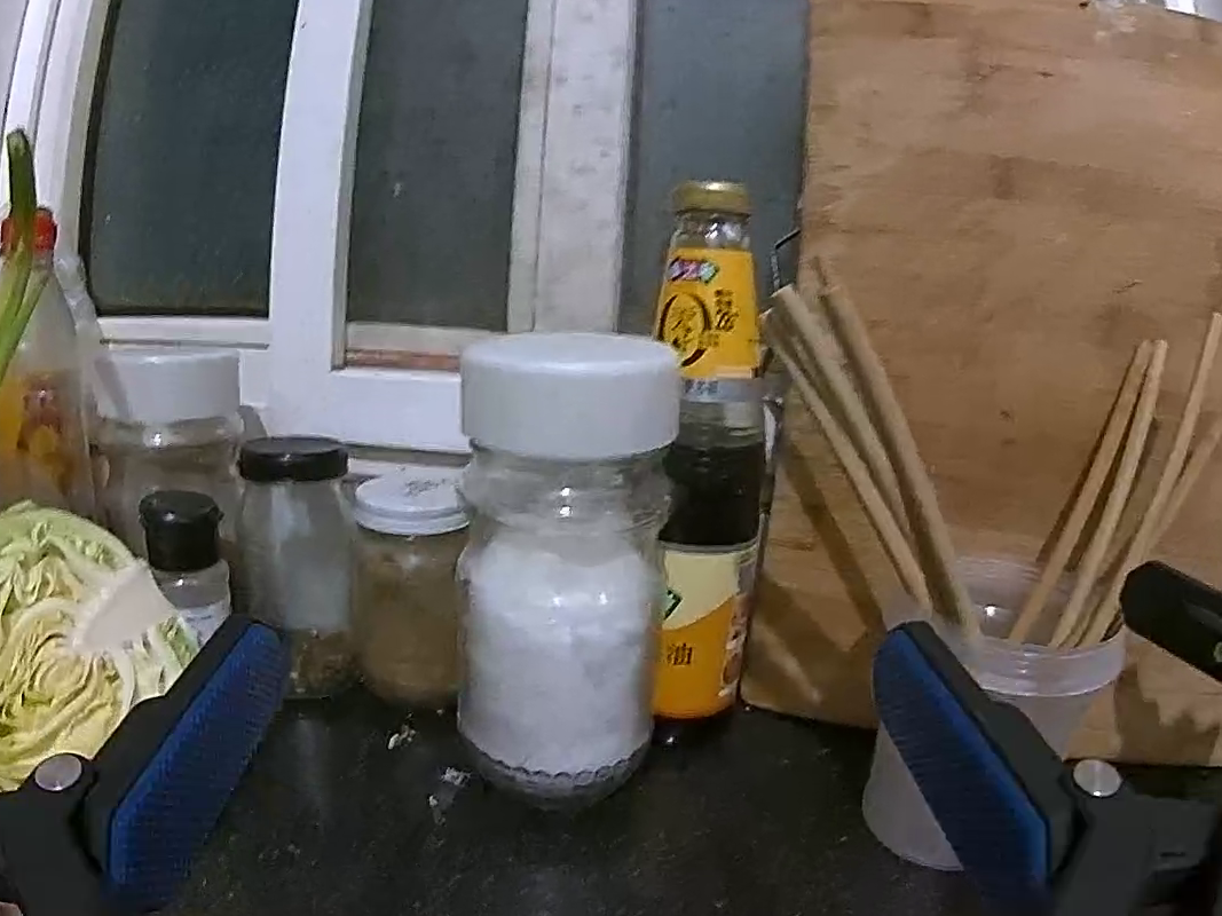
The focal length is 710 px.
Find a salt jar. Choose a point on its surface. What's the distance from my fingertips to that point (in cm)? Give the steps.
Where the fingertips would meet: pixel (569, 602), depth ≈ 13.1 cm
Salt jar: pixel (559, 570), depth ≈ 23.2 cm
Ahead = object depth - fingertip depth = 23.2 - 13.1 = 10.1 cm
Right of the fingertips ≈ -0.4 cm
Down from the fingertips ≈ 1.6 cm
Distance = sqrt(ahead^2 + right^2 + down^2) = sqrt(10.1^2 + (-0.4)^2 + 1.6^2) = 10.2 cm
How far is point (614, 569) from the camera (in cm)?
23.9
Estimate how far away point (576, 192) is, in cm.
35.3
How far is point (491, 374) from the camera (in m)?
0.22
